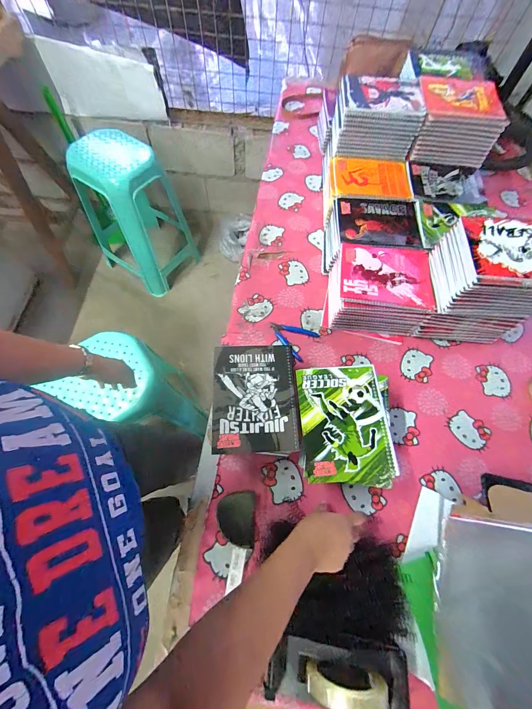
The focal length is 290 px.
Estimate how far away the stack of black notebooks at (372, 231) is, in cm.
77.0
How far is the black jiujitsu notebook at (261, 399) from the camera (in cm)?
53.2
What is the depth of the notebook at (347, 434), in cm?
52.2
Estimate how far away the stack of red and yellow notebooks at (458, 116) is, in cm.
78.9
